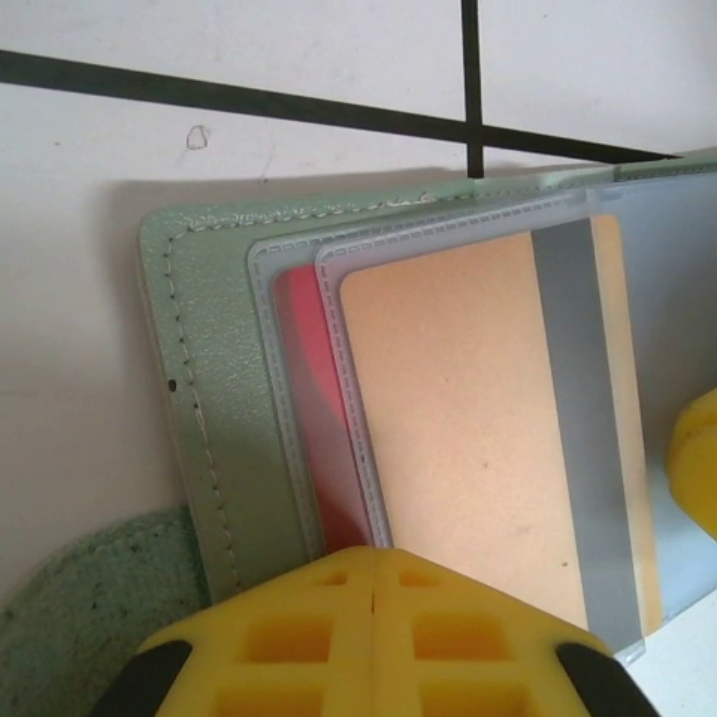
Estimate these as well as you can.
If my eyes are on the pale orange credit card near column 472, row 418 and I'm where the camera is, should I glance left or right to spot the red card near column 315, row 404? left
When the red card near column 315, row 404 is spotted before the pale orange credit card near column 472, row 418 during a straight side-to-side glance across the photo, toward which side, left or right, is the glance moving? right
